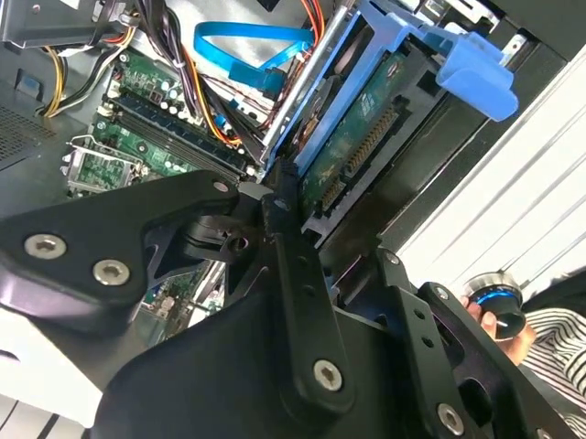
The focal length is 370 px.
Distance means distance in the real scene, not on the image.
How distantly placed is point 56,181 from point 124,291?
1.206ft

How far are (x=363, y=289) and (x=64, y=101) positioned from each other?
1.141 ft

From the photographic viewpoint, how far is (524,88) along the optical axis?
0.584 ft

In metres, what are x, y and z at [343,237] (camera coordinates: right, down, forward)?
(0.018, 0.007, 0.128)

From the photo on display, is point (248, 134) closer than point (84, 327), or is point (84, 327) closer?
point (84, 327)

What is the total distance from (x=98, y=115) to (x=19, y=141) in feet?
0.24

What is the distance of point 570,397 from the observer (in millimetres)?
731

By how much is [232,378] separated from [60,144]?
35.0 cm

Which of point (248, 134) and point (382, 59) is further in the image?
point (248, 134)

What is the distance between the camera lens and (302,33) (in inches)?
9.17

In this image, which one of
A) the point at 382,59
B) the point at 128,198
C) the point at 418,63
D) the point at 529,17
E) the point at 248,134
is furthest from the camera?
the point at 248,134

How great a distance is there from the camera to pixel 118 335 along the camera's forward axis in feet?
0.22

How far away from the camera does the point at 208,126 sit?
0.34 meters

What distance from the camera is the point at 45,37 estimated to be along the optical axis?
21.6cm

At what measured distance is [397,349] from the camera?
0.08 metres

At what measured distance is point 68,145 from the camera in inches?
13.46

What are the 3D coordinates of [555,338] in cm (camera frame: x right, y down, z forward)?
(51.6, 23.7, 70.2)

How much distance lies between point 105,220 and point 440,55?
9.8 cm

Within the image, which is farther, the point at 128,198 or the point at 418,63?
the point at 418,63

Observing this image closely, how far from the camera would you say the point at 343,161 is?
0.12m

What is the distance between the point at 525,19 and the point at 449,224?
282 mm

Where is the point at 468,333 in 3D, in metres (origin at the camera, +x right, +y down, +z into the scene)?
(0.050, 0.033, 0.102)

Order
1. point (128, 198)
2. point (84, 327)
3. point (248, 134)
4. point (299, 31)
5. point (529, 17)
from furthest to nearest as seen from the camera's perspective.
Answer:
1. point (248, 134)
2. point (299, 31)
3. point (529, 17)
4. point (128, 198)
5. point (84, 327)
